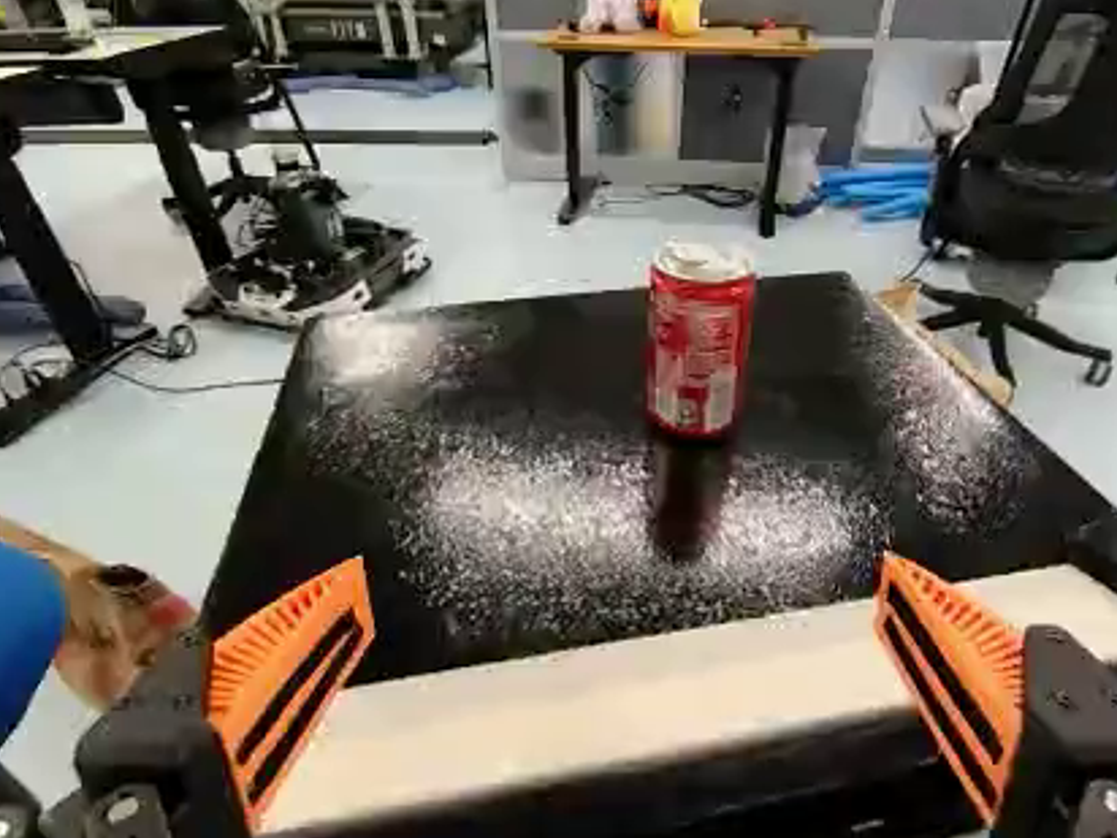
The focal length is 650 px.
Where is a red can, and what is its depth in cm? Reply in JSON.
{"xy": [703, 286], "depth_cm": 33.6}
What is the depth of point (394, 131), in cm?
397.4
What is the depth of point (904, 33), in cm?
270.4
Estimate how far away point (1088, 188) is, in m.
1.614
